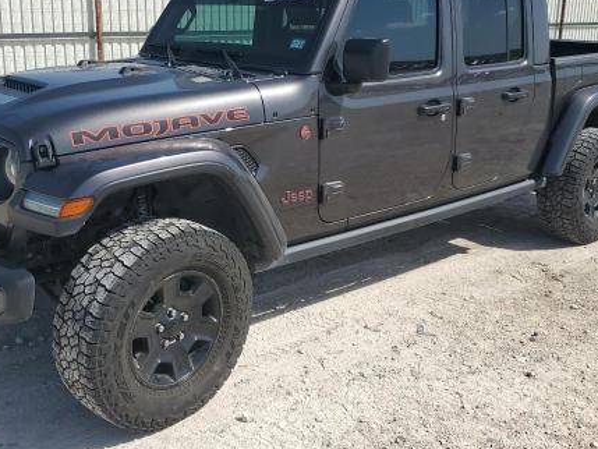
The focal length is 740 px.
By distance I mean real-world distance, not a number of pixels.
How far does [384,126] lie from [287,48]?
655mm

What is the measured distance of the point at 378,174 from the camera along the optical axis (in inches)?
156

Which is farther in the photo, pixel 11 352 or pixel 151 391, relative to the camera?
pixel 11 352

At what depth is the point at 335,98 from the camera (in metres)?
3.66

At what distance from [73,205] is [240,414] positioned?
4.00 ft

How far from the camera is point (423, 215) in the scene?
435cm

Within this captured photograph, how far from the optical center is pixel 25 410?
3.30 meters

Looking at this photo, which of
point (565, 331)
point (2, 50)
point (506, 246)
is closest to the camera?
point (565, 331)

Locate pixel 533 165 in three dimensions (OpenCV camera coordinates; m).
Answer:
(1.60, -0.41, 5.09)

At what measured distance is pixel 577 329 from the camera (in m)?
4.22

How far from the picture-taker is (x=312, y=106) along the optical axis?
3.56 meters

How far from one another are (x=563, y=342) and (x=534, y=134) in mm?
1521

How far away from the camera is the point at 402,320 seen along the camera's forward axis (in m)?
4.26

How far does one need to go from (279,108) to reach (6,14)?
9.00 m

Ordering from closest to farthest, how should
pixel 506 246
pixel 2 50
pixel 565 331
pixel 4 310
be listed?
1. pixel 4 310
2. pixel 565 331
3. pixel 506 246
4. pixel 2 50

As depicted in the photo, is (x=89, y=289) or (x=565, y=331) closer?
(x=89, y=289)

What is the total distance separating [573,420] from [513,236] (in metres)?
2.62

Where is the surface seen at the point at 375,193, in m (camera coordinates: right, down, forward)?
(0.41, -0.17, 4.00)

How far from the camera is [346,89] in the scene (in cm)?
368

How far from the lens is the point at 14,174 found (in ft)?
9.40

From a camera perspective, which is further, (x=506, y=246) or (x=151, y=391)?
(x=506, y=246)

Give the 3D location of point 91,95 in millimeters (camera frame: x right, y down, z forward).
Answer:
(-905, -561, 3151)

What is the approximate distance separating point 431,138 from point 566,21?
649 inches
